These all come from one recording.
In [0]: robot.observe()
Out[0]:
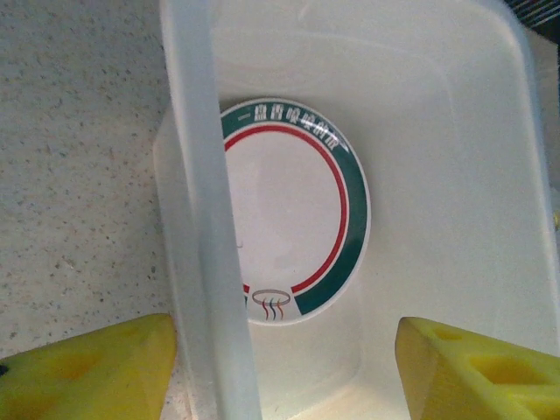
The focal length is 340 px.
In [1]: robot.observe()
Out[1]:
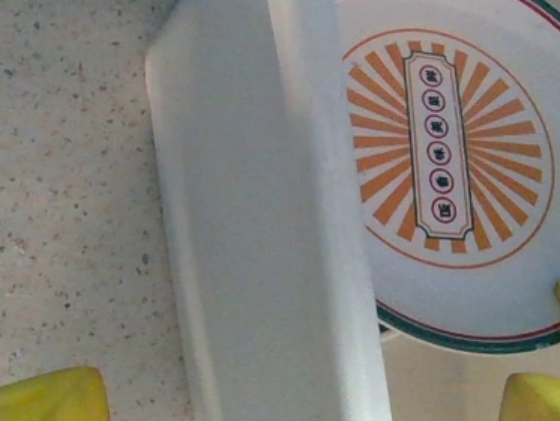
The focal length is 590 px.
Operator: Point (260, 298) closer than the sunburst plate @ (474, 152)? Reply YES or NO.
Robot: YES
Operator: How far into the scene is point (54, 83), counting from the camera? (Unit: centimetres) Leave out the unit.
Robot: 27.1
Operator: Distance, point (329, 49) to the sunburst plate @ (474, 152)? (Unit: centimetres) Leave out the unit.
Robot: 14.8
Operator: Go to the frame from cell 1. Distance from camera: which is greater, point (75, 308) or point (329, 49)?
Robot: point (75, 308)
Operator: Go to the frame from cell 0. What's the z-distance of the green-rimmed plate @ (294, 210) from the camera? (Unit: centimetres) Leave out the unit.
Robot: 28.3
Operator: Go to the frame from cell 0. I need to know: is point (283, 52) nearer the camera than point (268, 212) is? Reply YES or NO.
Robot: YES
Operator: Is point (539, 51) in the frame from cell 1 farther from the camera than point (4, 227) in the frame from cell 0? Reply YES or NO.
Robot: YES
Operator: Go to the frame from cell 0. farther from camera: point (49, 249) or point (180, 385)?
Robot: point (180, 385)
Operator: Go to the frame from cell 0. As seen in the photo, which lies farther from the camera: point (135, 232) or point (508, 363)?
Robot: point (135, 232)
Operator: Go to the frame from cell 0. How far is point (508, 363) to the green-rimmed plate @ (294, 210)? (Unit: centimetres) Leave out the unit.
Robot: 22.0
